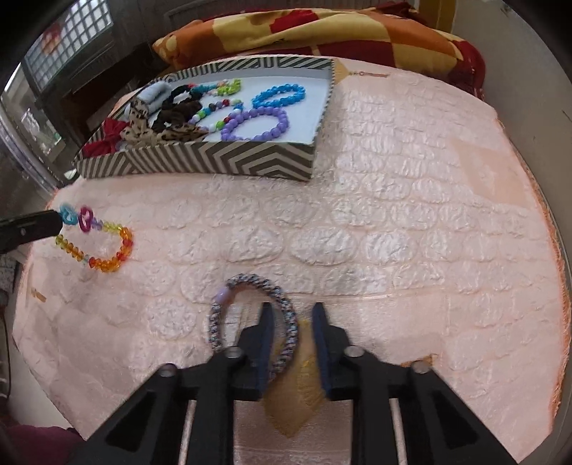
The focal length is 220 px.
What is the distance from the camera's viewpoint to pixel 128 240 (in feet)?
0.484

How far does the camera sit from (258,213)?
15.2 centimetres

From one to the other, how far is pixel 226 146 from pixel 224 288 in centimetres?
9.5

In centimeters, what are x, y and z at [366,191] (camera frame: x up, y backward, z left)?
(4.8, -15.7, -6.0)

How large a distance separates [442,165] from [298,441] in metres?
0.258

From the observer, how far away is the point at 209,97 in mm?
240

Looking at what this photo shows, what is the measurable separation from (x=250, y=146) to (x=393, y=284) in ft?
0.423

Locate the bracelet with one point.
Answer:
(108, 265)

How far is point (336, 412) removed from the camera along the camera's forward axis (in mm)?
99

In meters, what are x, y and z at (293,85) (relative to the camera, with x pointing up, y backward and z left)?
(0.211, -0.219, -0.007)

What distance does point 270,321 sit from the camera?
109 mm

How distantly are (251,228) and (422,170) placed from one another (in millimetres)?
162

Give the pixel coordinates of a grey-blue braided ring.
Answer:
[247, 281]

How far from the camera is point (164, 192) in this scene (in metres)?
0.167

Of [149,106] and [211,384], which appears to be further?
[149,106]

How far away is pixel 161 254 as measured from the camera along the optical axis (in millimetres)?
144

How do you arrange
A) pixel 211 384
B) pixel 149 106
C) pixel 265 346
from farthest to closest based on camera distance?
1. pixel 149 106
2. pixel 265 346
3. pixel 211 384

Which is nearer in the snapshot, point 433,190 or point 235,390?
point 235,390

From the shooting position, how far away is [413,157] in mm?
173
